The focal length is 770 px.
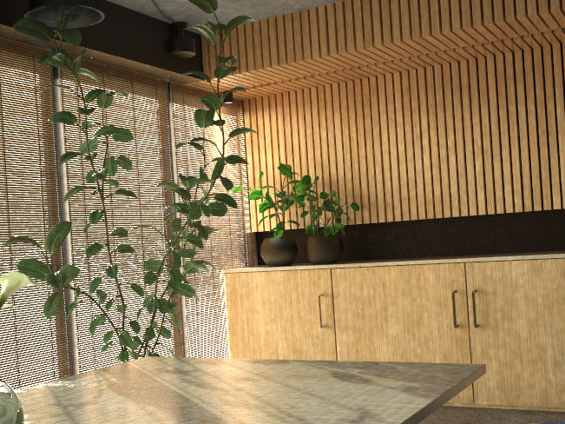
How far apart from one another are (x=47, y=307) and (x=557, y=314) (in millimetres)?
3982

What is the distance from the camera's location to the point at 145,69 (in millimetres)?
6640

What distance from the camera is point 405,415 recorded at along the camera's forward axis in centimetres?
245

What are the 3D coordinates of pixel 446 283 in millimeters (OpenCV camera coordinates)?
(1406, 618, 6685)

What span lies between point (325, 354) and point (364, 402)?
458 centimetres

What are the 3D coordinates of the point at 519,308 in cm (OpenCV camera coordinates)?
(194, 80, 641)

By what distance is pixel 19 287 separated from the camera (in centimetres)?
206

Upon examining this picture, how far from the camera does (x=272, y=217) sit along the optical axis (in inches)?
321

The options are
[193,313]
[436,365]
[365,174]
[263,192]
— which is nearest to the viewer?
[436,365]

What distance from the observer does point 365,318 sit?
7022 mm

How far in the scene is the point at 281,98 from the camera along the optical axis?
26.6 ft

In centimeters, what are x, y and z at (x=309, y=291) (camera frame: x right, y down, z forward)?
(25, 75, 728)

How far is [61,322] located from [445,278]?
3238 mm

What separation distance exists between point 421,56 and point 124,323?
11.5ft

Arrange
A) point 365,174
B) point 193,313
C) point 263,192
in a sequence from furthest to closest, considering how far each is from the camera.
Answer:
point 263,192
point 365,174
point 193,313

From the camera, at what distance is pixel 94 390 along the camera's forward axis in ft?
10.5

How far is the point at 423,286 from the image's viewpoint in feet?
22.2

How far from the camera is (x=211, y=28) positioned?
18.4 feet

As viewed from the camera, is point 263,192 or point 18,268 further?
point 263,192

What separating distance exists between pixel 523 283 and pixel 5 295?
203 inches

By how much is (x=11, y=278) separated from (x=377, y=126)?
592 cm

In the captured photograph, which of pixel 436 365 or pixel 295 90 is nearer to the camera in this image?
pixel 436 365

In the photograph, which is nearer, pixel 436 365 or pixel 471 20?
pixel 436 365
